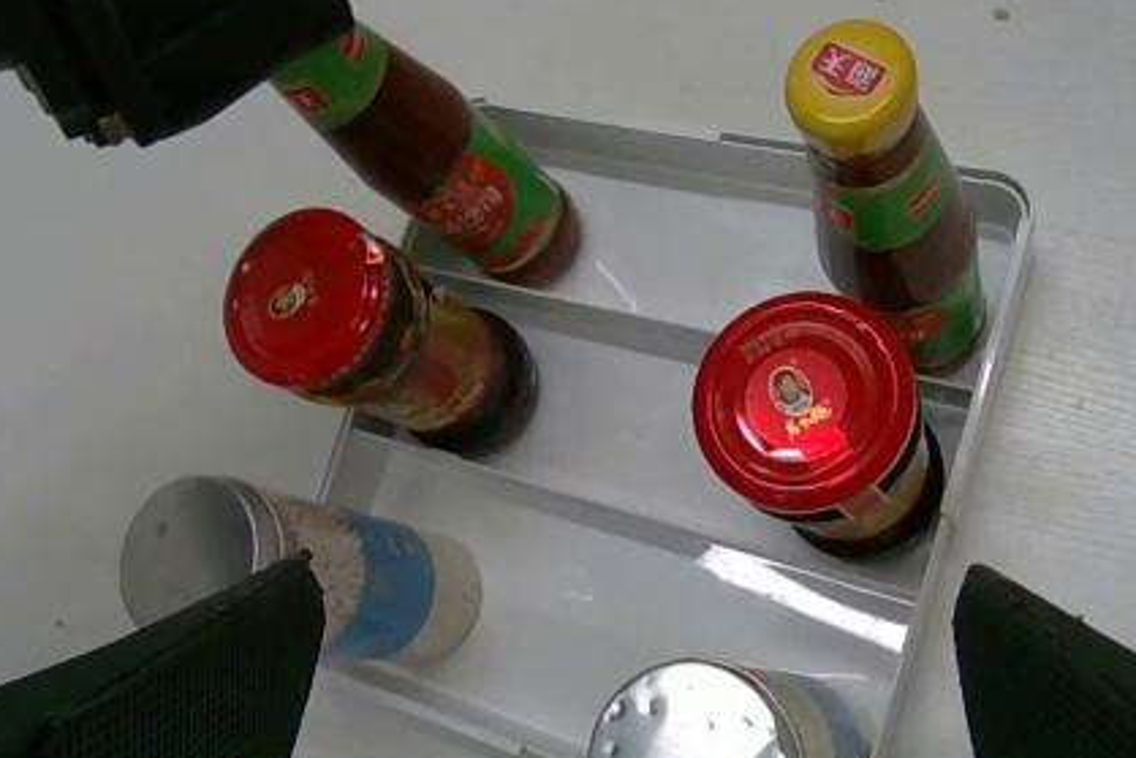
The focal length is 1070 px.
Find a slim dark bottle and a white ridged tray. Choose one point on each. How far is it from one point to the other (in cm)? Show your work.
Slim dark bottle: pixel (430, 142), depth ≈ 40.1 cm
White ridged tray: pixel (993, 343), depth ≈ 39.3 cm
Offset in the image plane ≈ 22.3 cm
Depth offset = 40.1 − 39.3 = 0.8 cm
Distance = √(offset in the image plane² + depth offset²) = √(22.3² + 0.8²) = 22.3 cm
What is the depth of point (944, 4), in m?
0.476
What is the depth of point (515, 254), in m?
0.465
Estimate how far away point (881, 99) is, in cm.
26.2
